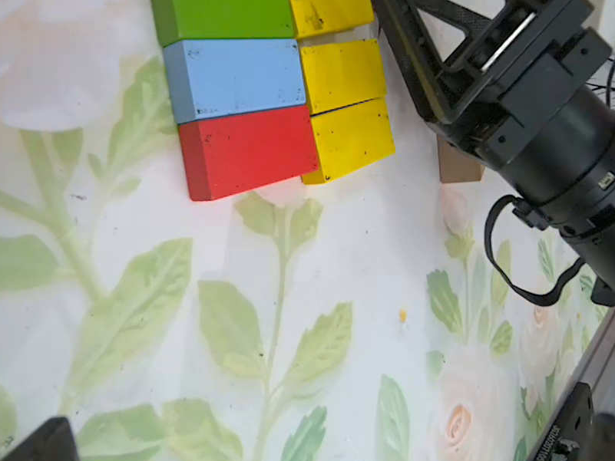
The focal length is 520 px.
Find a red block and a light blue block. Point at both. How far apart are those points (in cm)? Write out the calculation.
Red block: at (247, 149), depth: about 21.3 cm
Light blue block: at (226, 77), depth: about 20.9 cm
Gap in the image plane: about 2.8 cm
Depth gap = 21.3 - 20.9 = 0.4 cm
Total distance = sqrt(gap in the image plane^2 + depth gap^2) = sqrt(2.8^2 + 0.4^2) = 2.8 cm
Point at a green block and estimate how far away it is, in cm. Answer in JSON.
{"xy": [216, 0], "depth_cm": 20.8}
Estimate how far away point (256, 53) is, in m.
0.22
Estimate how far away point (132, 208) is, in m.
0.19
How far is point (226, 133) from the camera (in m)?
0.21
